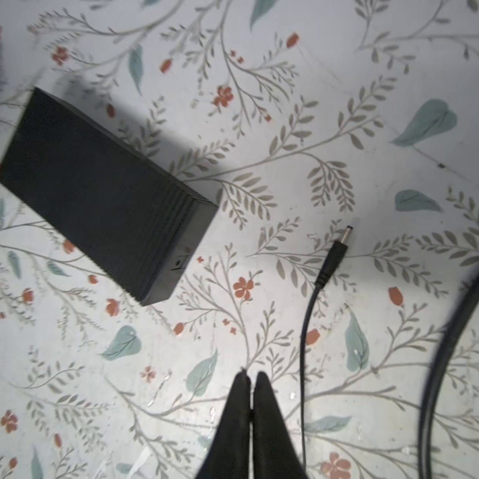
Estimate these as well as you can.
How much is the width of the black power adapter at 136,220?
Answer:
Around 66 mm.
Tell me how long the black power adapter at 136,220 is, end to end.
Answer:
Around 141 mm.
